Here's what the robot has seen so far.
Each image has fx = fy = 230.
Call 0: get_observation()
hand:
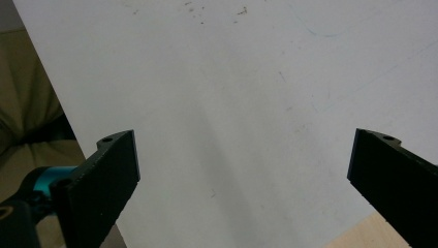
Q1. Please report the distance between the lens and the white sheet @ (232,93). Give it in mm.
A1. 259 millimetres.

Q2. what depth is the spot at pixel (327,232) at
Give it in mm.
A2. 234 millimetres.

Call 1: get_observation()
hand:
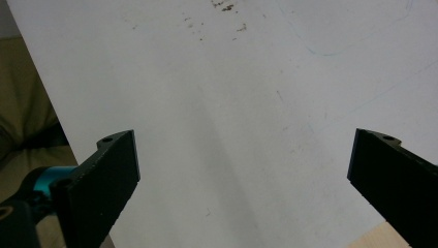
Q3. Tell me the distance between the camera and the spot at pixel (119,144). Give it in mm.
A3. 84 millimetres.

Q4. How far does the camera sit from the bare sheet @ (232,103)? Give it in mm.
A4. 263 millimetres.

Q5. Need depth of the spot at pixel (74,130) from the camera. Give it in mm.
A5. 247 millimetres.

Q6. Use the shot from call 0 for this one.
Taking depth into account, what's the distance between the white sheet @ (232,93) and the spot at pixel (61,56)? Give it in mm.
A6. 203 millimetres.

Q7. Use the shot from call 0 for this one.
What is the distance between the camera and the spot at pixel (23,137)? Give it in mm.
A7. 419 millimetres.

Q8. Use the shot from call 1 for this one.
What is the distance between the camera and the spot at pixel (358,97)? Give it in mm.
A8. 274 millimetres.

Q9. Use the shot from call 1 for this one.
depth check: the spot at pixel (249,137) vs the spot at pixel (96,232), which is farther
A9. The spot at pixel (249,137).

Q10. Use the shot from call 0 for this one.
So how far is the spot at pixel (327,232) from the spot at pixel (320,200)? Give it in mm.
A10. 33 millimetres.

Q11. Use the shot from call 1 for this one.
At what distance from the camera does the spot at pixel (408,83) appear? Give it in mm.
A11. 282 millimetres.

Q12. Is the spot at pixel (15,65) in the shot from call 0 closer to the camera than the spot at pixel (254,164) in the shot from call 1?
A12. No.

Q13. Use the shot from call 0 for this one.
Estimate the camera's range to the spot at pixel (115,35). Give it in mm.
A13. 266 millimetres.

